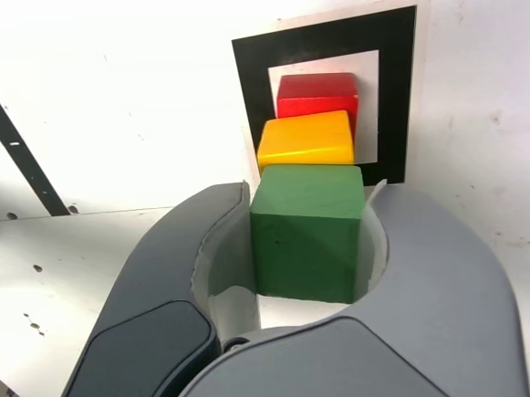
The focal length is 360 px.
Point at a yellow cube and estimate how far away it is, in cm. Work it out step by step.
Pixel: (307, 139)
Edge pixels: (260, 143), (353, 137)
Apparent size = sqrt((353 - 260)**2 + (143 - 137)**2) = 93 px
Physical size ~ 4.1 cm
Distance from the camera = focal length * physical size / apparent size = 360 * 4.1 / 93 = 15.9 cm
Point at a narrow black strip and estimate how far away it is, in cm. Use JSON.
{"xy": [6, 137], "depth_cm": 26.2}
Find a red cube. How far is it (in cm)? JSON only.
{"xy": [318, 94], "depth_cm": 18.0}
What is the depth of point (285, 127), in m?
0.17
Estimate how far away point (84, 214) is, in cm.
30.0
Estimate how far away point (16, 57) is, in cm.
22.4
